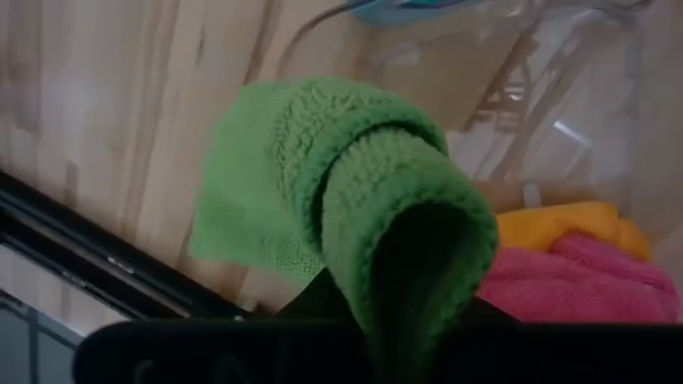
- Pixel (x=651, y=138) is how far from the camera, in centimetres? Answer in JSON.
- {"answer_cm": 19.0}
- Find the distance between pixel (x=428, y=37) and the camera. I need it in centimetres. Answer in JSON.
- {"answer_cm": 20.0}
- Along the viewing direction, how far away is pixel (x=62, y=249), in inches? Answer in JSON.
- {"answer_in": 12.9}
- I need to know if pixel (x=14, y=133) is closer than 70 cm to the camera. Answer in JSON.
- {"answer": true}
